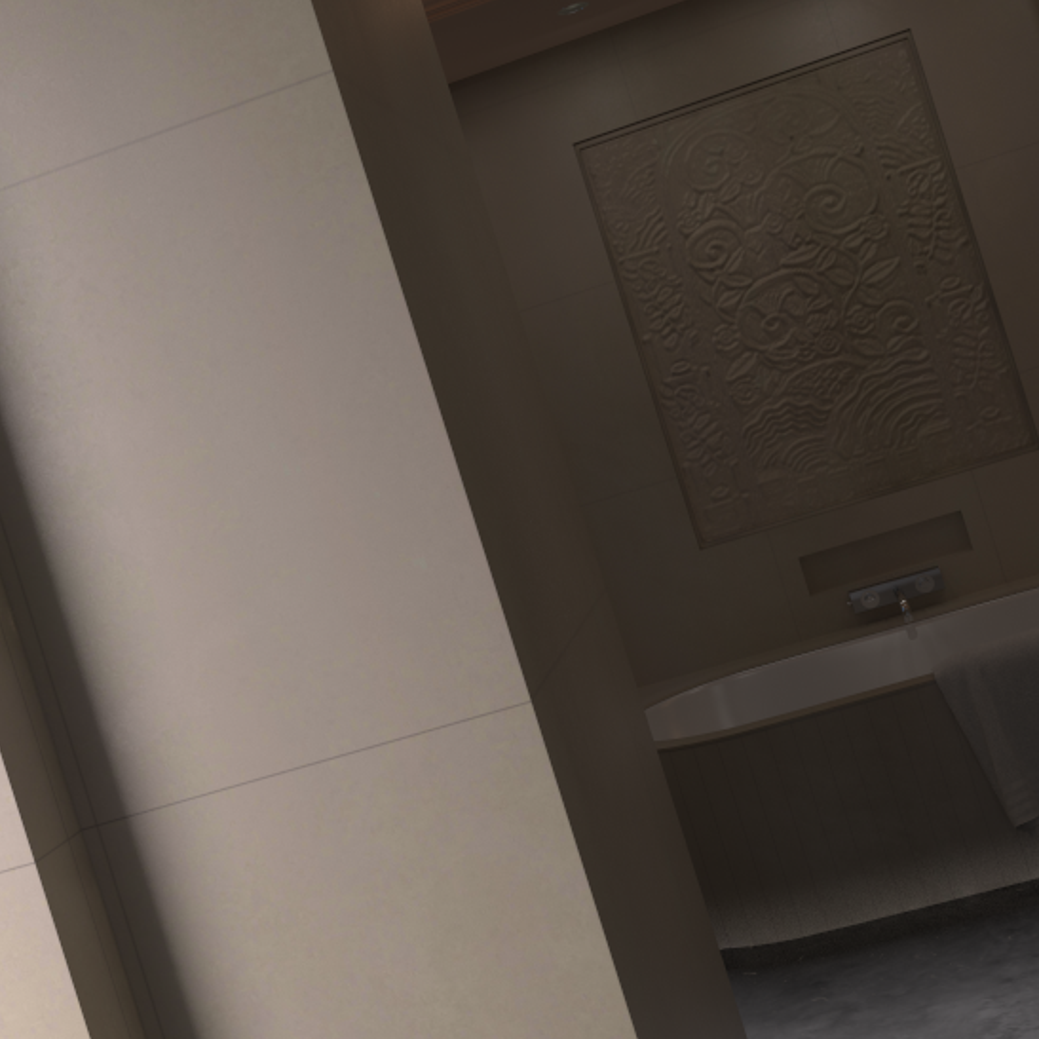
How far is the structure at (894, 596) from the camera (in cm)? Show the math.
Edge pixels: (848, 608), (942, 580)
Physical span: about 29.1 cm
Apparent span = sqrt((942 - 848)^2 + (608 - 580)^2) = 98 px
Focal length: about 1680 px
Distance from the camera = focal length * physical span / apparent span = 1680 * 29.1 / 98 = 498.9 cm
